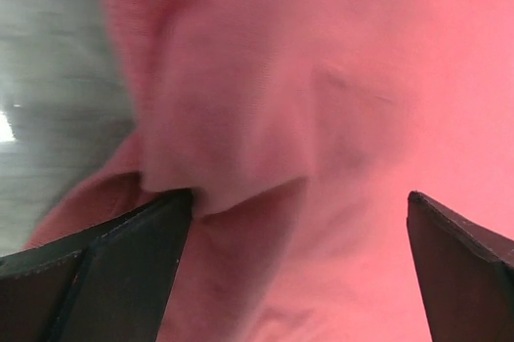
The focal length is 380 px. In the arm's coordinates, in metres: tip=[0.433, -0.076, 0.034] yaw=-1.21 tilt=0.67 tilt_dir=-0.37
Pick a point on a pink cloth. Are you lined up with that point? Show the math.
Pink cloth: pixel (324, 66)
Where the gripper would land if lowered straight down: (289, 191)
Offset right in the picture ≈ 0.021 m
Offset up in the picture ≈ 0.047 m
Picture right, in the arm's axes = (cos(yaw), sin(yaw)) = (cos(-1.21), sin(-1.21)) = (0.353, -0.936)
Picture up, in the arm's axes = (-sin(yaw), cos(yaw)) = (0.936, 0.353)
Move = offset right · picture right + offset up · picture up = 0.021 · (0.353, -0.936) + 0.047 · (0.936, 0.353) = (0.051, -0.003) m
Target = tip + move = (0.433, -0.076) + (0.051, -0.003) = (0.484, -0.079) m
Distance to move = √(0.051² + (-0.003)²) = 0.051 m
Lined up (within 0.02 m)? 0.051 ≥ 0.02, so no
